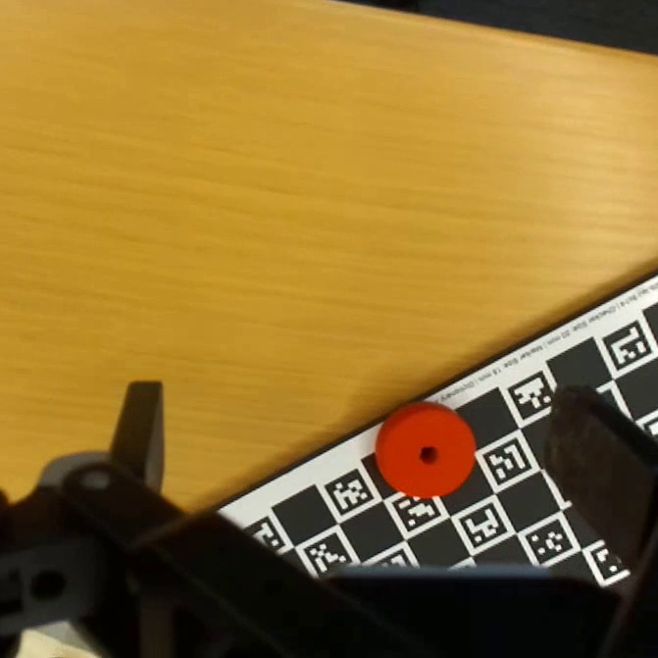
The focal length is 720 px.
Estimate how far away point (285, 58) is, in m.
0.25
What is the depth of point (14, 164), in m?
0.25
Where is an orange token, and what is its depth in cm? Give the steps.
Pixel: (427, 443)
Edge pixels: (376, 449), (475, 449)
Apparent size = 475 − 376 = 99 px
Physical size ≈ 3.7 cm
Distance from the camera = focal length × physical size ÷ apparent size = 720 × 3.7 ÷ 99 = 26.9 cm
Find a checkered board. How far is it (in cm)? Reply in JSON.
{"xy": [653, 347], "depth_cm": 27.3}
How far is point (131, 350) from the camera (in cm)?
27.2
